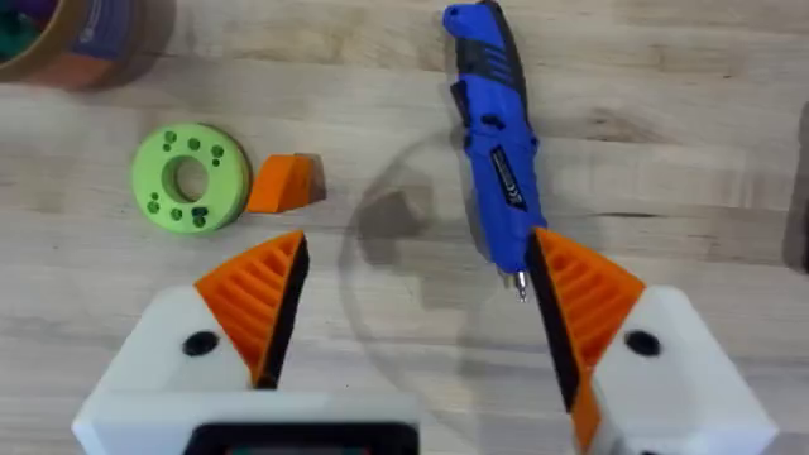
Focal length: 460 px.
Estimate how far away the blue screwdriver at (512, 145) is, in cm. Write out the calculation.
Physical size: about 5.5 cm
Edge pixels: (466, 153), (537, 141)
Size in the image = sqrt((537 - 466)^2 + (153 - 141)^2) = 72 px
Distance = focal length * physical size / size in the image = 460 * 5.5 / 72 = 35.1 cm
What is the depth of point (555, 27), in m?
0.36
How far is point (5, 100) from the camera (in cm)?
38.1
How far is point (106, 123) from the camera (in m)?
0.38
